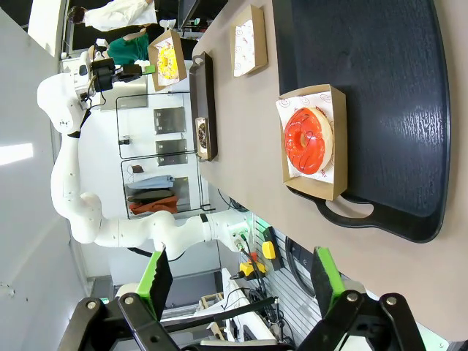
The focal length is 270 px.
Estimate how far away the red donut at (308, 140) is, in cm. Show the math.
Actual size ≈ 9.0 cm
Edges: (308, 109), (308, 174)
Size in pixels = 174 - 109 = 65 px
Depth = focal length × actual size / size in pixels = 270 × 9.0 / 65 = 37.4 cm
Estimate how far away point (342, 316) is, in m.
0.08
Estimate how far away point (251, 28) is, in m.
0.50
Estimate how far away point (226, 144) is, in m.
0.79
